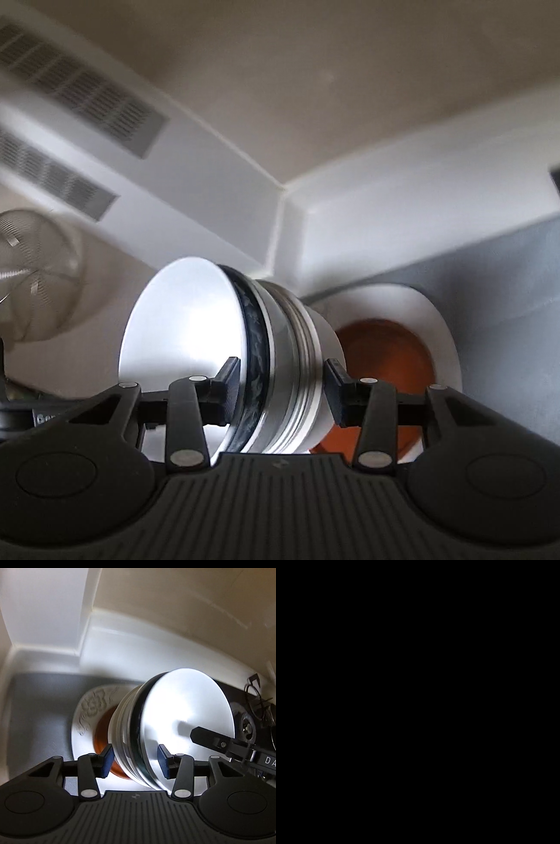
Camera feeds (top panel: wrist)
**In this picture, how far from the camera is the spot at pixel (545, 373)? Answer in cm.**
Approximately 18.4 cm

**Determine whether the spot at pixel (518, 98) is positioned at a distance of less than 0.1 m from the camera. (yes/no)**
No

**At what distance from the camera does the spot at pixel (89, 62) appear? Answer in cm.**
Approximately 26.8 cm

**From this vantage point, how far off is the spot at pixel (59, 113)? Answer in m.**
Approximately 0.244 m

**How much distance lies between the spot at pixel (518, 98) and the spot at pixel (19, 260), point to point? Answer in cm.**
Approximately 59.7 cm

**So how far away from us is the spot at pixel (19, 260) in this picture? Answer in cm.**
Approximately 27.4 cm

